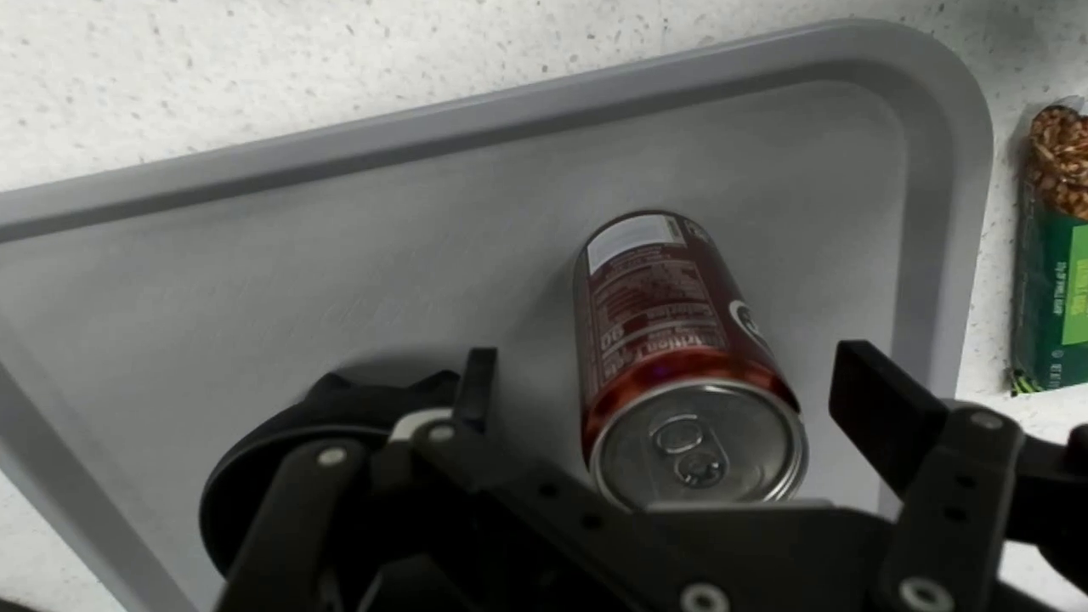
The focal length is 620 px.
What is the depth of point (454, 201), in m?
0.23
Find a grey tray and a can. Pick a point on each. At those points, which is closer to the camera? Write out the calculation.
Grey tray: pixel (228, 270), depth ≈ 24.5 cm
Can: pixel (693, 432), depth ≈ 15.3 cm
Depths: 15.3 < 24.5
Closer: can
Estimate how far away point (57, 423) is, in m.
0.28
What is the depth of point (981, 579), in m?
0.07
